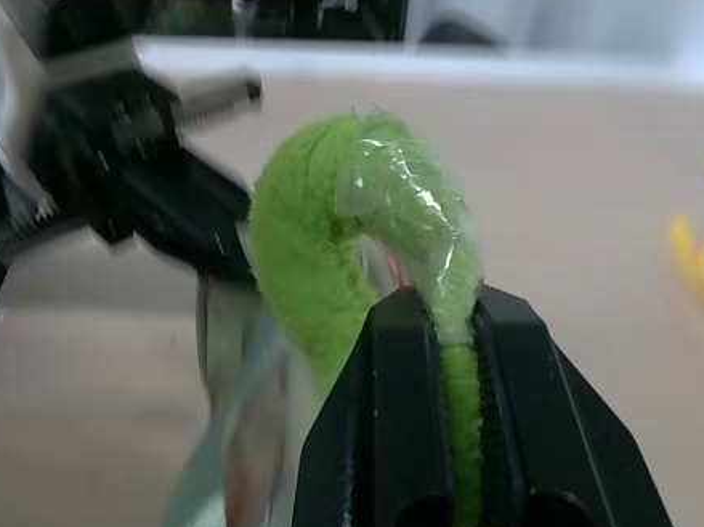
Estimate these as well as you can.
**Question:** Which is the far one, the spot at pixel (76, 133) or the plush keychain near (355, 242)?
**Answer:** The spot at pixel (76, 133).

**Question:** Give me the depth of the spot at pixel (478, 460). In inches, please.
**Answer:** Approx. 2.9 in.

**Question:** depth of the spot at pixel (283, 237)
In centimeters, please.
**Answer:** Approx. 11.1 cm.

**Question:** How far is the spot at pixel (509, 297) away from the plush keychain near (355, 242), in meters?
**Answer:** Approx. 0.033 m.

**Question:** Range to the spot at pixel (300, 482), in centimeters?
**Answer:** Approx. 6.4 cm.

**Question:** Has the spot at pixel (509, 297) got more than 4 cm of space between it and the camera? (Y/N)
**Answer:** Y.

